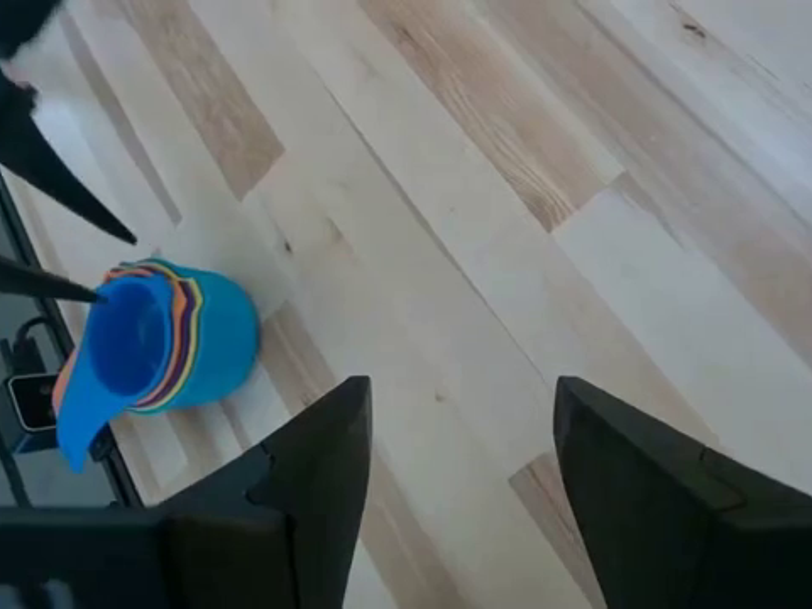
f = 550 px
**Question:** How far would the fingers have to move in a straight line to touch the light blue cup at pixel (124, 371)? Tell me briefly.
**Answer:** I'd put it at 25.5 cm.

